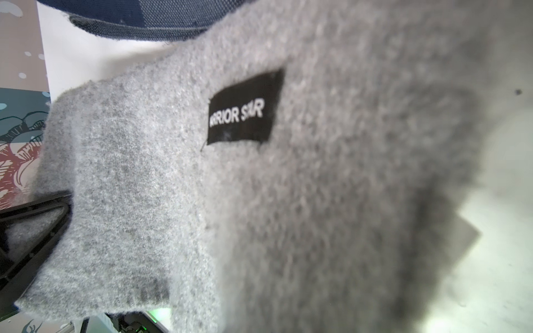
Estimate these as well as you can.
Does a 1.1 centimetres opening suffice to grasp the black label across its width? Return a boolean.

false

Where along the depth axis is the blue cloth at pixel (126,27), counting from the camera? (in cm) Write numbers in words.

seventeen centimetres

